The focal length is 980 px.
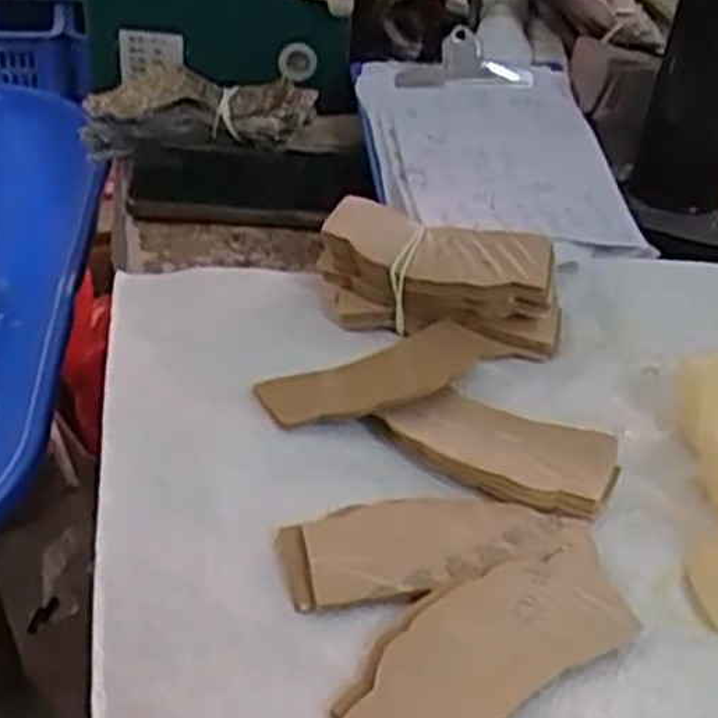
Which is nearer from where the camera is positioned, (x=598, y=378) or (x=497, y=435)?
(x=497, y=435)

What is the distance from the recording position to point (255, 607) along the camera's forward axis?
350 millimetres

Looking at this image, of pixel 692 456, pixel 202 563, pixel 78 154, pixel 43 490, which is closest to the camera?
pixel 202 563

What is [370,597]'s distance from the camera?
35.4 centimetres

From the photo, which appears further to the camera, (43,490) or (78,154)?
(43,490)

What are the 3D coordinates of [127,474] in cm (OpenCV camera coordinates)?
(-9.2, 4.6, 39.5)

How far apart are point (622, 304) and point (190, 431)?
0.815 ft

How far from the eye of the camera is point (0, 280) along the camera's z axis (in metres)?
0.905

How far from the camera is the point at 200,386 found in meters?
0.448

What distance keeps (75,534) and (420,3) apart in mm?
851

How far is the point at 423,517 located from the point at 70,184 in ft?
2.001

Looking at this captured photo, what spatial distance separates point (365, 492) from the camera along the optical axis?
1.332 ft

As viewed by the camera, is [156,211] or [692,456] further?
[156,211]

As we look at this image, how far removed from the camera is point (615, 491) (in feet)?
1.358

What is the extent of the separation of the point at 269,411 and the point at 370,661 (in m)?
0.139

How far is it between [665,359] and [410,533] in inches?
7.37

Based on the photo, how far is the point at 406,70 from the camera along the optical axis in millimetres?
656

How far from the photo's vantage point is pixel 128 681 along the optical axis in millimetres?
323

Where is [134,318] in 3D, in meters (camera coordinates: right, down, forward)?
(-0.108, -0.019, 0.483)

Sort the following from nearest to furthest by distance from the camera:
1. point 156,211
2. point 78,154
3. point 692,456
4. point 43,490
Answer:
1. point 692,456
2. point 156,211
3. point 78,154
4. point 43,490

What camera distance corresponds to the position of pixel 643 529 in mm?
398

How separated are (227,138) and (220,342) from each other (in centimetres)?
22.2

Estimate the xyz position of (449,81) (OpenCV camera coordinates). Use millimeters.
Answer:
(60, -181, 651)
